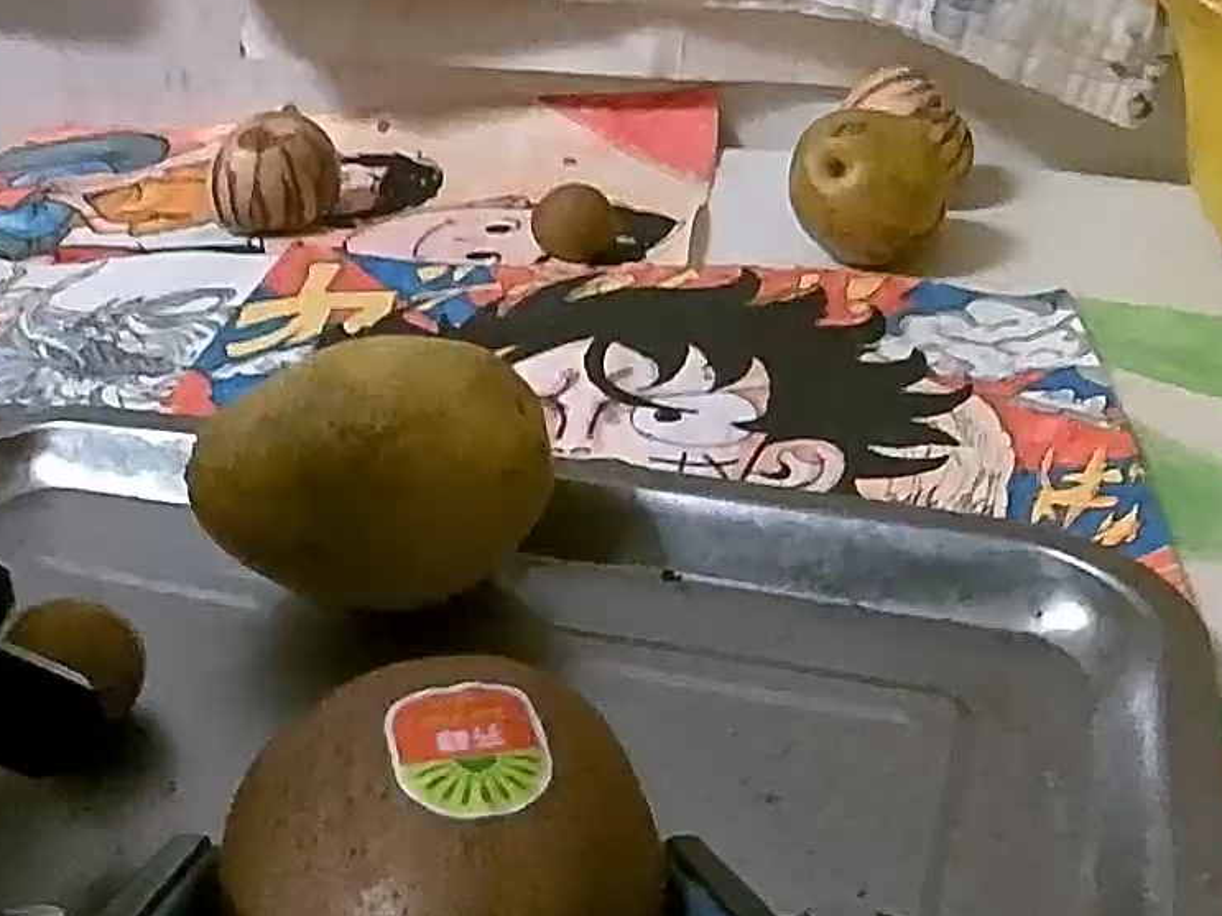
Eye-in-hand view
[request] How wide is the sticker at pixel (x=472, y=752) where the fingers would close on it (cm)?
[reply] About 1.6 cm
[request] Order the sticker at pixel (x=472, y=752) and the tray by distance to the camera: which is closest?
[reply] The sticker
